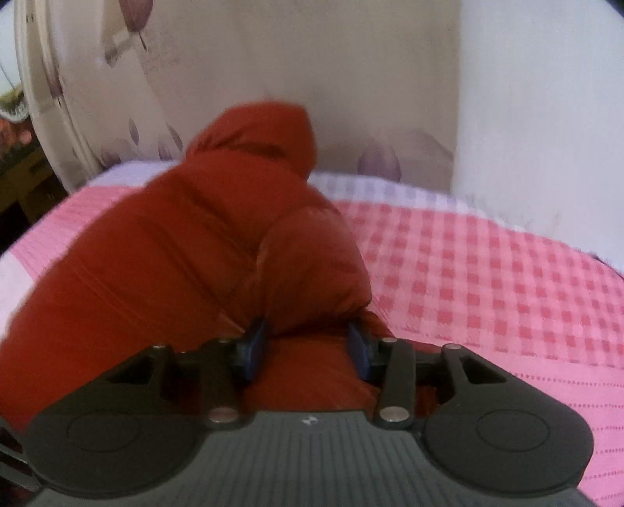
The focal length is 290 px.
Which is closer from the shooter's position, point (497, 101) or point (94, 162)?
point (497, 101)

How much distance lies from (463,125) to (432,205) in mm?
105

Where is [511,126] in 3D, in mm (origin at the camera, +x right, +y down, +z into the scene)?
(222, -148, 240)

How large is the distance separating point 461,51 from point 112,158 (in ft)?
2.92

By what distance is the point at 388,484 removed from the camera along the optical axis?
0.04 m

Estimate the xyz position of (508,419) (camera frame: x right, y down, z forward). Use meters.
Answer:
(0.046, 0.036, 0.048)

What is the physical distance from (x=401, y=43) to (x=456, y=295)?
0.839ft

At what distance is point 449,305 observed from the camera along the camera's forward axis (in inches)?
8.78

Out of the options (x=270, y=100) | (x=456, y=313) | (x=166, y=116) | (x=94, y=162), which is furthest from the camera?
(x=94, y=162)

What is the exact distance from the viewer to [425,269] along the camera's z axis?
0.26 m

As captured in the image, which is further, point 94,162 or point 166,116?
point 94,162

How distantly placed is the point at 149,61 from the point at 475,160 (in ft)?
1.69

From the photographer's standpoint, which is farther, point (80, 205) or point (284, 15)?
point (80, 205)

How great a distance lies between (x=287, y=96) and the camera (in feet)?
1.11

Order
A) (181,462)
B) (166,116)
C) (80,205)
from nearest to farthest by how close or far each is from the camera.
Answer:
(181,462) < (166,116) < (80,205)

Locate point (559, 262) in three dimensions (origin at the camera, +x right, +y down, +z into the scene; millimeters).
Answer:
(272, 1, 232)

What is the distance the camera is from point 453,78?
235 mm

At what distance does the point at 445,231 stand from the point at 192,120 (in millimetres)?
448

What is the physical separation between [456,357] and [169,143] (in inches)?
26.66

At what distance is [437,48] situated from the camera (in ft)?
0.72

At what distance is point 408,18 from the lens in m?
0.20

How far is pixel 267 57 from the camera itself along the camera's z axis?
307mm

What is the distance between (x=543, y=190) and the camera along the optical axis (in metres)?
0.26
